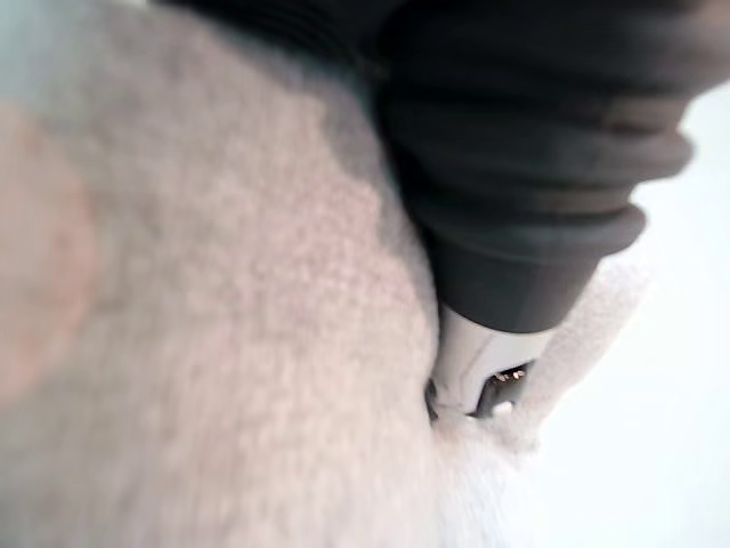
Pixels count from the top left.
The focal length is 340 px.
[INFO] the spot at (193, 152) distance from lens (cm): 8.7
[INFO] real distance the spot at (66, 191) to the spot at (557, 230) (cm): 10.8
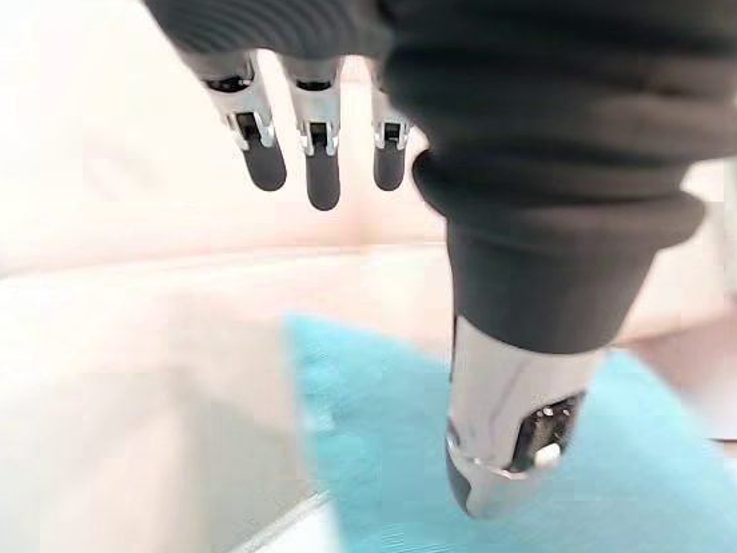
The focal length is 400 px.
[INFO] the spot at (505, 357) distance from lens (cm): 6.5
[INFO] real distance the spot at (162, 40) to the spot at (371, 51) (cm): 28.9
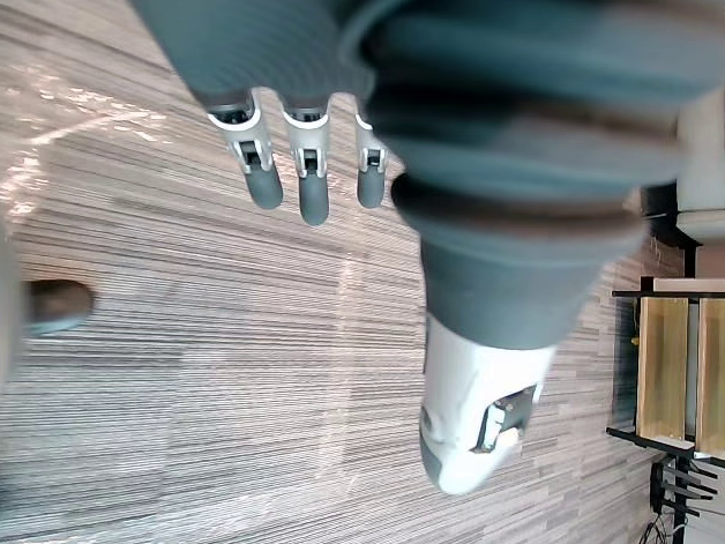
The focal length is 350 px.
[INFO] the spot at (696, 425) distance from lens (cm): 114.2
[INFO] real distance the spot at (275, 196) to the spot at (562, 418) (cm): 128.5
